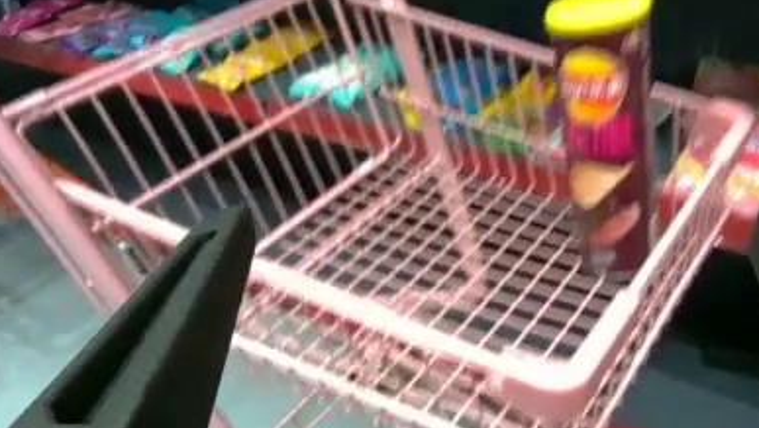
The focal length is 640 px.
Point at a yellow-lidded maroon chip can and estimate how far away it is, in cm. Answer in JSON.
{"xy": [601, 12], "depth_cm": 40.2}
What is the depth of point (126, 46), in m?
1.205
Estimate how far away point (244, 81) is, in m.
1.030
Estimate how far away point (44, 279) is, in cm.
150.8
